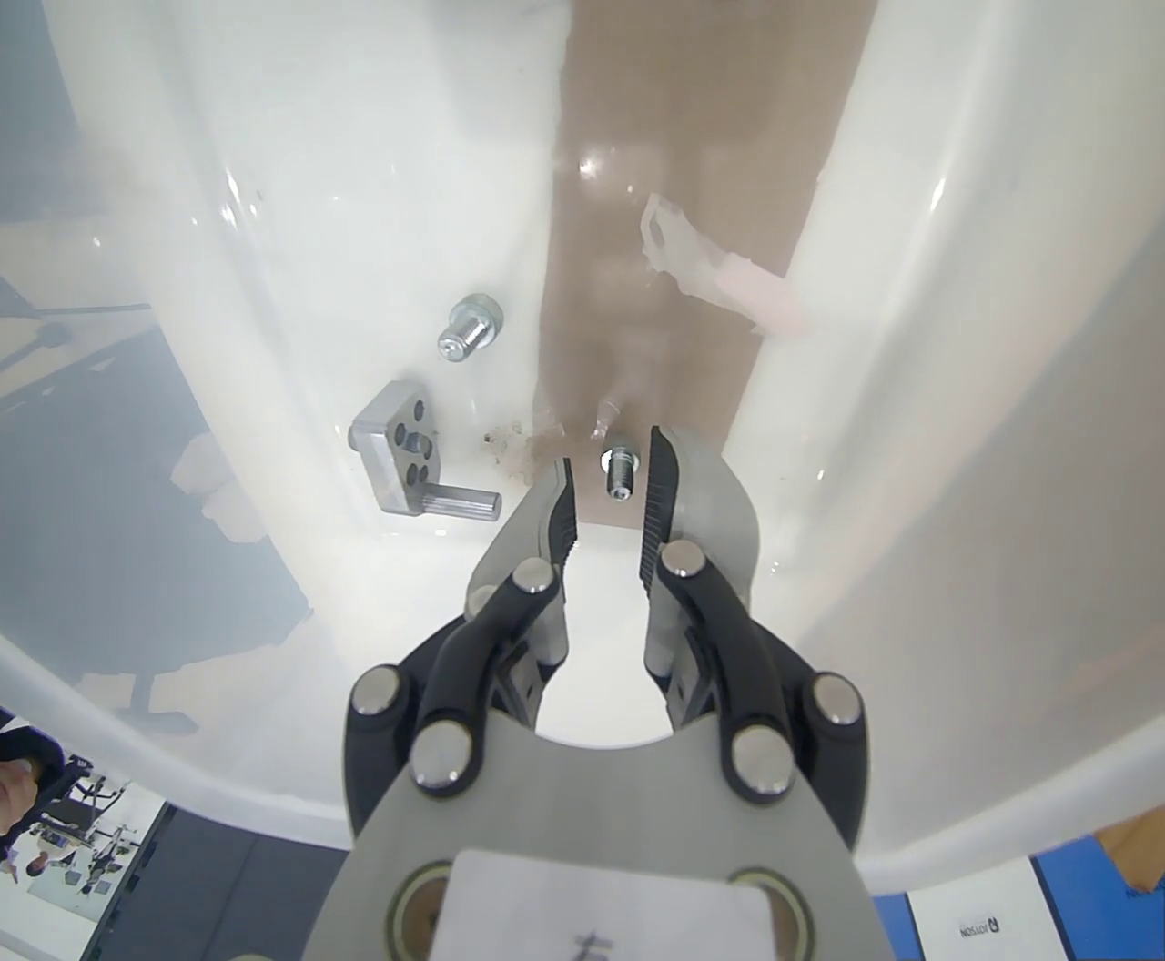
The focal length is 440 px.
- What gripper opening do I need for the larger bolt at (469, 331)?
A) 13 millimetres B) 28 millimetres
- A
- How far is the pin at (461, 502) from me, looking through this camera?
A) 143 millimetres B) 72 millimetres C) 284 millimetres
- A
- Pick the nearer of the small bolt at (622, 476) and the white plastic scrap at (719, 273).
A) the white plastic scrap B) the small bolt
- A
